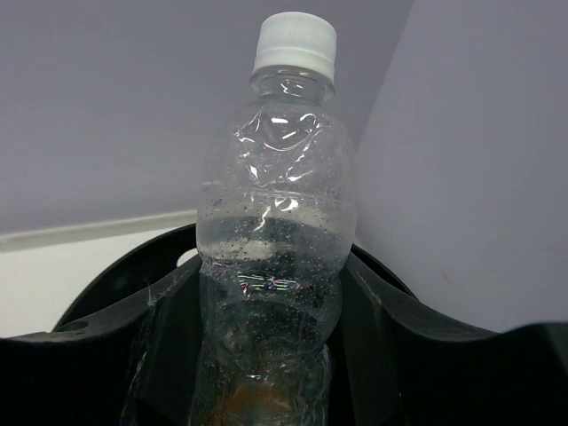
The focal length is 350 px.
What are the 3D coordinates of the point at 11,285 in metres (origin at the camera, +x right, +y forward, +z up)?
(-0.338, 0.428, -0.086)

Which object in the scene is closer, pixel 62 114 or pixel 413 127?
pixel 62 114

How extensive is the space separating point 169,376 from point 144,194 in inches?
17.84

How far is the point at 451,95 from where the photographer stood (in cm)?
39.5

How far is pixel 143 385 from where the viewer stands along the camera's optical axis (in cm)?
7.8

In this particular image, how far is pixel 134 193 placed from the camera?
1.633 ft

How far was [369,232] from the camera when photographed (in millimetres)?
581

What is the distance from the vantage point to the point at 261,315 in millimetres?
116

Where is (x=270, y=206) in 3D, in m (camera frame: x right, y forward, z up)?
(-0.005, 0.119, 0.003)

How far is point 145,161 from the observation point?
46.7 centimetres

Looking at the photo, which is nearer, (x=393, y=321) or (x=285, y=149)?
(x=393, y=321)

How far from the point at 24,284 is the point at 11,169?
0.464ft

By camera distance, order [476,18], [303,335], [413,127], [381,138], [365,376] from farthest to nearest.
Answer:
[381,138], [413,127], [476,18], [303,335], [365,376]

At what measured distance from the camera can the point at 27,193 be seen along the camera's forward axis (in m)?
0.44

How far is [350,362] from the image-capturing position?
120 millimetres

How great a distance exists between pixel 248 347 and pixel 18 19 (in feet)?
1.24

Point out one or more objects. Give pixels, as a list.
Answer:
- white-capped clear bottle (276, 223)

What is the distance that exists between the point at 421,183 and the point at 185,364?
1.371 feet
